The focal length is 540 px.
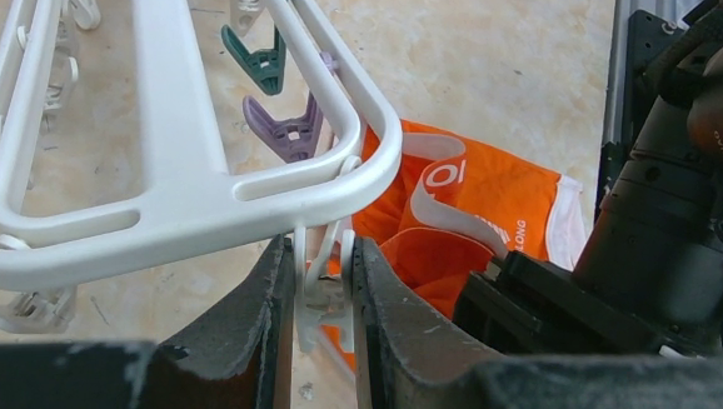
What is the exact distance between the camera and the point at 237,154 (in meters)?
0.347

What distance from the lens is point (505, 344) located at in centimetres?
22.5

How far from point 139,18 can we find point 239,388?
0.203 meters

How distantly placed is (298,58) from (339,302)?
94 millimetres

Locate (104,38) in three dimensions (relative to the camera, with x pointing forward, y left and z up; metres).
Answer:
(0.349, 0.174, 0.113)

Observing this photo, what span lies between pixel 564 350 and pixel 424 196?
0.135 meters

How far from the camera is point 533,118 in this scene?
1.474ft

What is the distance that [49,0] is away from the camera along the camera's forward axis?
23.0 cm

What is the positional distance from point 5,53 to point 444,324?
0.647 ft

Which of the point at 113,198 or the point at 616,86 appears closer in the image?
the point at 113,198

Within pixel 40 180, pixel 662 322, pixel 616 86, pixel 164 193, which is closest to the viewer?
pixel 164 193

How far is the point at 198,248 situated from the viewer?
0.445 feet

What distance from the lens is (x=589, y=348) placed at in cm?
20.6

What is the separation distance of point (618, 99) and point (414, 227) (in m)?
0.276

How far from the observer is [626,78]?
19.85 inches

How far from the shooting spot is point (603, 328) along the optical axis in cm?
19.7

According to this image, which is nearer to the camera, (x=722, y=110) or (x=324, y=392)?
(x=722, y=110)

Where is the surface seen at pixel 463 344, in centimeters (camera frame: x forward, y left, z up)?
(8.0, -1.4, -2.0)

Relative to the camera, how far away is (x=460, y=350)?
76mm

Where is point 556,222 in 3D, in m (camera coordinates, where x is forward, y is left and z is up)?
(0.406, -0.141, -0.012)

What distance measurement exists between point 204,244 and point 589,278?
0.507 ft

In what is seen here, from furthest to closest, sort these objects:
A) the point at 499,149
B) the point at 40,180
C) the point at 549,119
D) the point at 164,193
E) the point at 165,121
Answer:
the point at 549,119 → the point at 499,149 → the point at 40,180 → the point at 165,121 → the point at 164,193
